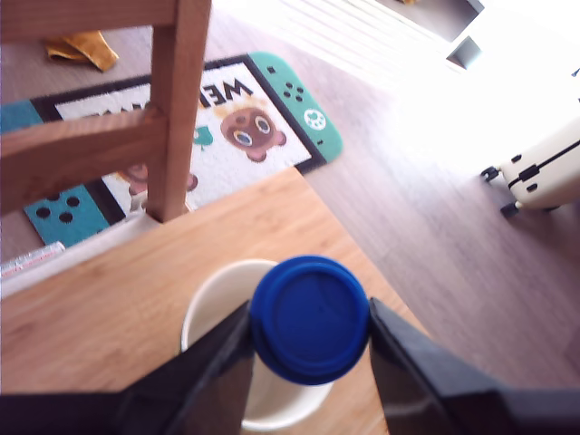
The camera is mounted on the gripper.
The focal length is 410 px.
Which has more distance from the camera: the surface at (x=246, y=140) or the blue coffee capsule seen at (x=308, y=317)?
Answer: It's the surface at (x=246, y=140).
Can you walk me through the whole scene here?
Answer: Dark gripper fingers hold a shiny blue round object over a white, round-rimmed container on a wooden surface. Beyond it, a mat printed with cartoon faces and styled like a handheld game console lies on a wood-look floor. A pale suitcase-like object with dark wheels stands on the right, and bright light washes out part of the floor.
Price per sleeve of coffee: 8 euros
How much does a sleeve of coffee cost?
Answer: A sleeve of coffee costs 8 euros.
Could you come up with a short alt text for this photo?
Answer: A gripper holds a round blue object above a white container on a wooden surface.
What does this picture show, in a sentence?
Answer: It shows a view down past two dark gripper fingers holding a blue round item over a white container, with a cartoon-printed mat on the floor beyond.
